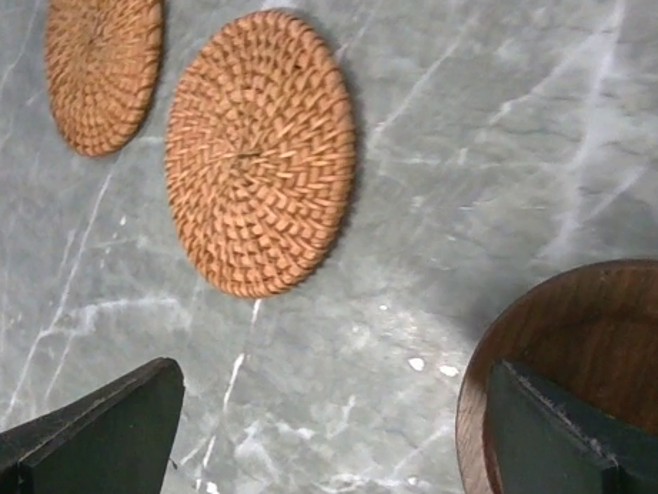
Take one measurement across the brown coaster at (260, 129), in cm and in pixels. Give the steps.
True size ~ 9.5 cm
Opposite edges: (259, 13), (259, 296)
Apparent size = 296 - 13 = 283 px
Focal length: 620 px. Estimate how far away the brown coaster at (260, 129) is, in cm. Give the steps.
Depth = focal length * true size / apparent size = 620 * 9.5 / 283 = 20.8 cm
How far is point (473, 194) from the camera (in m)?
0.163
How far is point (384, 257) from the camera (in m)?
0.185
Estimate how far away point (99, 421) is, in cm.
10.2
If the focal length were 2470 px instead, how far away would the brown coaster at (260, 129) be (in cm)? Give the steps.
Depth = focal length * true size / apparent size = 2470 * 9.5 / 283 = 82.9 cm
